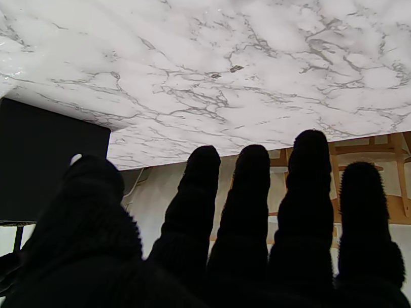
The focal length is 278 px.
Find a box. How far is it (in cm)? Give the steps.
Position in the image: (26, 160)
Edge pixels: (15, 223), (48, 111)
Size in pixels = √((48 - 15)² + (223 - 111)²) = 117 px
Physical size ≈ 14.7 cm
Depth = focal length · physical size / size in pixels = 278 · 14.7 / 117 = 34.9 cm
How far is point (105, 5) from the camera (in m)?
0.187
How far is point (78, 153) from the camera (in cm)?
40.7
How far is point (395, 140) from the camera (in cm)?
58.1
